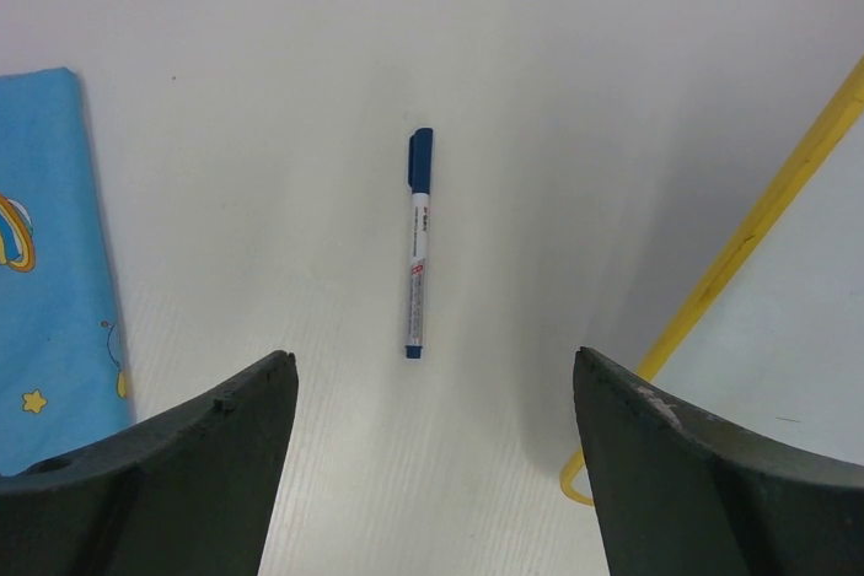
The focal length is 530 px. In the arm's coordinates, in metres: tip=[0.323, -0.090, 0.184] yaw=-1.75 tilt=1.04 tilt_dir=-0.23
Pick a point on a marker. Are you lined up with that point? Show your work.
Marker: pixel (422, 138)
Going straight down, the gripper lands at: (413, 372)
Gap right in the picture ≈ 0.005 m
Gap up in the picture ≈ 0.142 m
Picture right, in the arm's axes = (cos(yaw), sin(yaw)) = (cos(-1.75), sin(-1.75)) = (-0.178, -0.984)
Picture up, in the arm's axes = (-sin(yaw), cos(yaw)) = (0.984, -0.178)
Move = gap right × picture right + gap up × picture up = 0.005 × (-0.178, -0.984) + 0.142 × (0.984, -0.178) = (0.139, -0.030) m
Goal = tip + move = (0.323, -0.090) + (0.139, -0.030) = (0.462, -0.120) m
Distance to move = √(0.139² + (-0.030)²) = 0.142 m
Lined up (within 0.02 m)? 0.142 ≥ 0.02, so no
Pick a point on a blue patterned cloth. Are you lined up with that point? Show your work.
Blue patterned cloth: pixel (16, 377)
Going straight down, the gripper lands at: (413, 372)
Gap right in the picture ≈ -0.218 m
Gap up in the picture ≈ -0.002 m
Picture right, in the arm's axes = (cos(yaw), sin(yaw)) = (cos(-1.75), sin(-1.75)) = (-0.178, -0.984)
Picture up, in the arm's axes = (-sin(yaw), cos(yaw)) = (0.984, -0.178)
Move = gap right × picture right + gap up × picture up = -0.218 × (-0.178, -0.984) + (-0.002) × (0.984, -0.178) = (0.037, 0.215) m
Goal = tip + move = (0.323, -0.090) + (0.037, 0.215) = (0.360, 0.125) m
Distance to move = √(0.037² + 0.215²) = 0.218 m
Lined up (within 0.02 m)? 0.218 ≥ 0.02, so no
